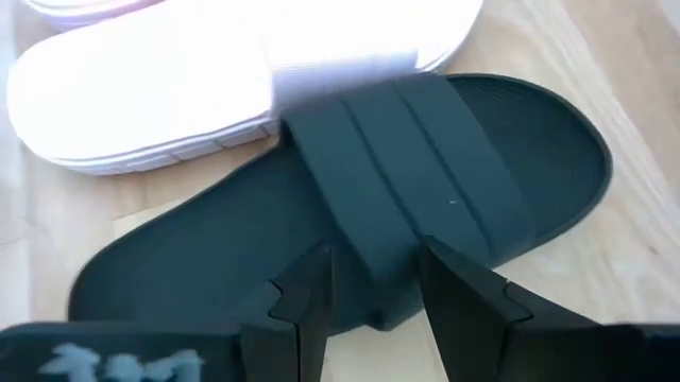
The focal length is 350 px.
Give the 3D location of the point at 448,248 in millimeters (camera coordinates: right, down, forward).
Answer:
(30, 15, 94)

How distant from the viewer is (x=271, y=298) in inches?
2.57

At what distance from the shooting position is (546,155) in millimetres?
160

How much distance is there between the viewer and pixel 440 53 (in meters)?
0.170

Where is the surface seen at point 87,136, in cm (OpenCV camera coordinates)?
(-12.3, -2.7, 16.4)

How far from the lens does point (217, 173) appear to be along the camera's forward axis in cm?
18.8

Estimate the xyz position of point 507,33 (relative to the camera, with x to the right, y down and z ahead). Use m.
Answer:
(0.096, -0.092, 0.196)

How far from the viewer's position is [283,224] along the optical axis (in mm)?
153

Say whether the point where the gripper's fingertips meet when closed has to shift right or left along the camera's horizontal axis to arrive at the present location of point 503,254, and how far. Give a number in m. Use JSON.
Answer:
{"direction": "right", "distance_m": 0.047}

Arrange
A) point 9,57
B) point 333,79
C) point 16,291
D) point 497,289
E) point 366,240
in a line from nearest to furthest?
1. point 497,289
2. point 366,240
3. point 333,79
4. point 16,291
5. point 9,57

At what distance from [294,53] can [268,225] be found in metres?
0.075

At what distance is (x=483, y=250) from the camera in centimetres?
11.7

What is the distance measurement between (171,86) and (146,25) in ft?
0.129

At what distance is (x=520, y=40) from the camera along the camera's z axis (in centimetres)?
19.5

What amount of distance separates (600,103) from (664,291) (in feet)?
0.323

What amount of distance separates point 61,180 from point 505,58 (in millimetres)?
262

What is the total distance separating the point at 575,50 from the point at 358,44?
0.133 metres

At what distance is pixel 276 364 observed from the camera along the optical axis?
47mm

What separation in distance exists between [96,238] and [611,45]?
0.305 m

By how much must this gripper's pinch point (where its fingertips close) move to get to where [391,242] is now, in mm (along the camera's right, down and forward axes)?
(6, -2, 3)

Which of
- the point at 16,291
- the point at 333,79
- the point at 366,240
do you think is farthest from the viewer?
the point at 16,291

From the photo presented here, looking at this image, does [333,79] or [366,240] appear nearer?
[366,240]

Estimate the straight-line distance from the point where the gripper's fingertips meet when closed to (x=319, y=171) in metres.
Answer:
0.034

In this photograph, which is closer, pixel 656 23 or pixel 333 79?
pixel 333 79

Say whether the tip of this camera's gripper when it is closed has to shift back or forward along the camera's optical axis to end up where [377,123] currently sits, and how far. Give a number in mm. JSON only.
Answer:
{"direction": "forward", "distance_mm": 22}

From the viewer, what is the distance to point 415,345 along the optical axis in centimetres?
16.2

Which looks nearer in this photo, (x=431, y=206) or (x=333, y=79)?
(x=431, y=206)
